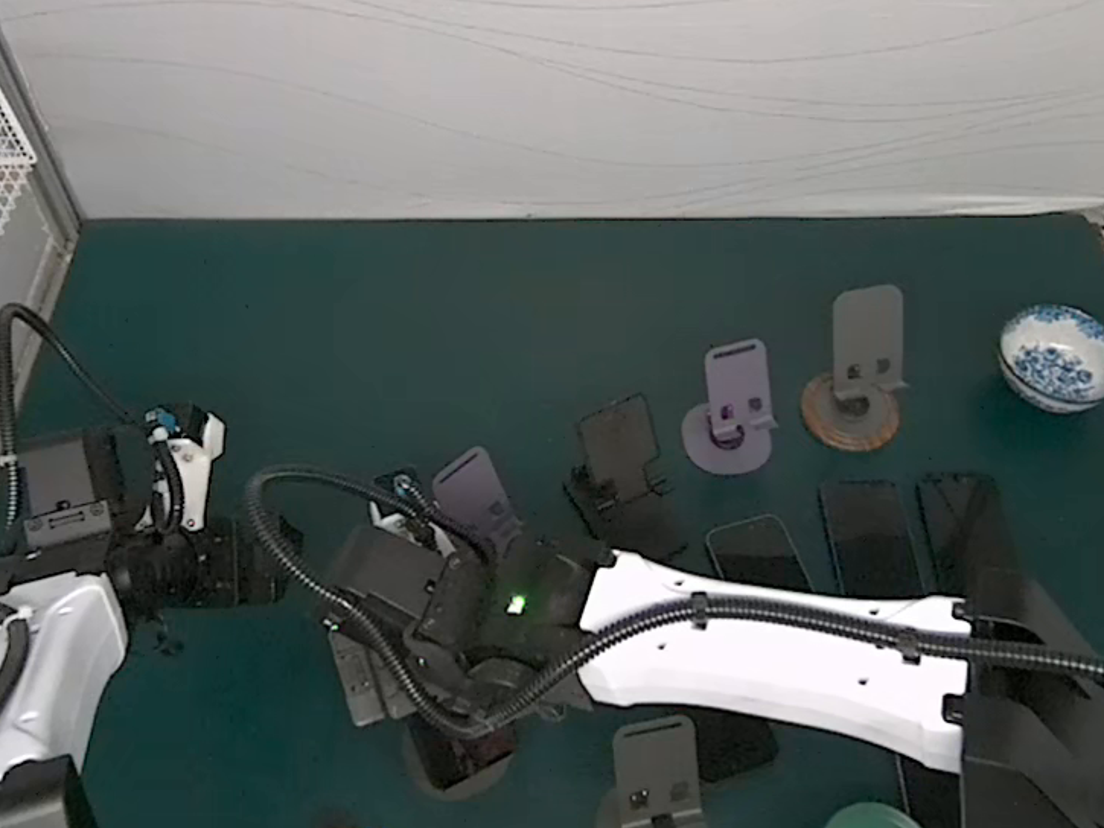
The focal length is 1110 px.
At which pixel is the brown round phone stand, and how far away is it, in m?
(856, 407), 1.073 m
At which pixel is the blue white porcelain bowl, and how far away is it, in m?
(1057, 358), 1.109 m
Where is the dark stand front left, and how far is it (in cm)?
(477, 784), 82.7 cm
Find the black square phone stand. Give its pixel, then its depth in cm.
(594, 446), 93.7 cm
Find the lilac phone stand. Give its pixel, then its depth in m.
(730, 434), 1.023 m
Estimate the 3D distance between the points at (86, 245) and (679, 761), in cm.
87.2
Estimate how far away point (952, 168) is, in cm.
123.5
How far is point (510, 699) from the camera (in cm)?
54.0
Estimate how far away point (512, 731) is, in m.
0.54
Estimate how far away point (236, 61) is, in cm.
110.6
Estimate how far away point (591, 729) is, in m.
0.55
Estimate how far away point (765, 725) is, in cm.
50.6
